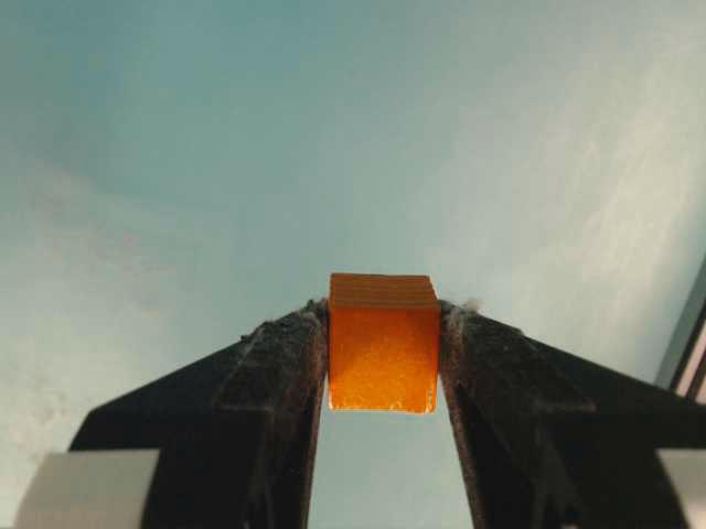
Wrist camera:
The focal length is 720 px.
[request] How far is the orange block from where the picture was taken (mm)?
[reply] 142
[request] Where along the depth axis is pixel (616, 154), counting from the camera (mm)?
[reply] 377
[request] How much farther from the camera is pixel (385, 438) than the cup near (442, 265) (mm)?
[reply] no cup visible
